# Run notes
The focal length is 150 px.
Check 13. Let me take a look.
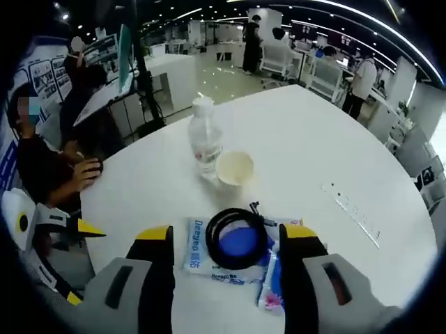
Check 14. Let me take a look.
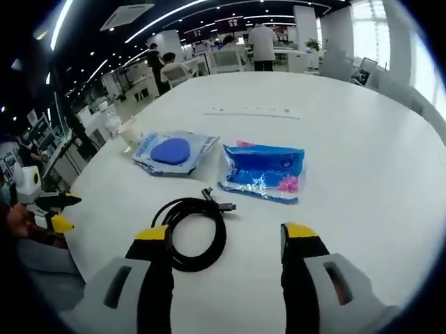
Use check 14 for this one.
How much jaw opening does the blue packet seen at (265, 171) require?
8.0 cm
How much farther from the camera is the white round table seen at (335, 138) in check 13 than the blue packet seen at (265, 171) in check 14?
19.2 cm
